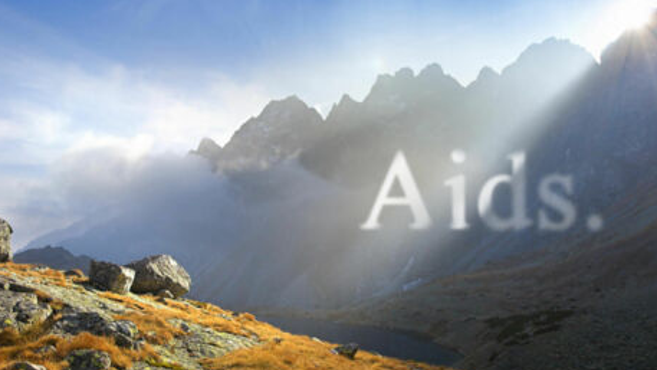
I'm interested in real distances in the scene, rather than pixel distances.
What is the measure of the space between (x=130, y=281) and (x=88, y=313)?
14014mm

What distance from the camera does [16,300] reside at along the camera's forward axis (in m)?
16.7

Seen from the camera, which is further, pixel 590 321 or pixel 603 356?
pixel 590 321

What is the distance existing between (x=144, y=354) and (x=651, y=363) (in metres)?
69.3

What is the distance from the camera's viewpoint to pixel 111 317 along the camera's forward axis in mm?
19514

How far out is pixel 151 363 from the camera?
54.3 feet

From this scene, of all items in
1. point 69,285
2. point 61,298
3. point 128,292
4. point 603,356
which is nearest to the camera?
point 61,298

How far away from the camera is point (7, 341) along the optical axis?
14522mm

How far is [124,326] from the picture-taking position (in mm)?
17913

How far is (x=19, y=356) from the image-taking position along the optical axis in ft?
43.6

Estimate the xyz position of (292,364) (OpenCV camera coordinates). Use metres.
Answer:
(-2.13, 9.96, 21.62)

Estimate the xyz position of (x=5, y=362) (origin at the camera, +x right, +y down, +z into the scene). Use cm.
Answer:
(-1174, 642, 1276)

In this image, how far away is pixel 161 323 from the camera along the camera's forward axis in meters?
22.1

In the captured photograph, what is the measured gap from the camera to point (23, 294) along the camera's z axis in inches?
691

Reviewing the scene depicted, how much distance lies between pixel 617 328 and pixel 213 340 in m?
81.0

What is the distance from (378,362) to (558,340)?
194ft

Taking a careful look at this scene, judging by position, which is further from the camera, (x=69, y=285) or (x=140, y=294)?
(x=140, y=294)

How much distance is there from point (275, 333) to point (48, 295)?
66.8 ft

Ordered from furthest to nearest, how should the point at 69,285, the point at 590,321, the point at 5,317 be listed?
the point at 590,321, the point at 69,285, the point at 5,317

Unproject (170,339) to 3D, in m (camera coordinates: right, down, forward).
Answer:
(-8.70, 8.42, 20.56)

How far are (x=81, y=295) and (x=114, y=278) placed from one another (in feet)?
23.9

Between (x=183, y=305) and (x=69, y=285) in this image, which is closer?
(x=69, y=285)

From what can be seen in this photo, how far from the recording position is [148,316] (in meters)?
22.6
